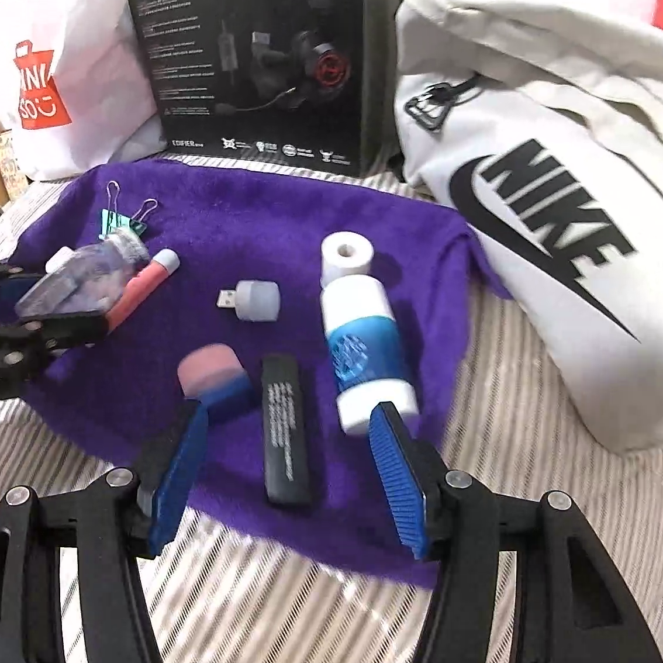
For the Nike bag located at (x=575, y=200) to get to the grey USB light, it must be dragged across the image to the left.
The horizontal direction the Nike bag located at (x=575, y=200) must move in the image to reach the black headset box located at (x=259, y=48) is left.
Which way the white roll moves to reach the pink tube located at (x=145, y=285), left or right in the image: left.
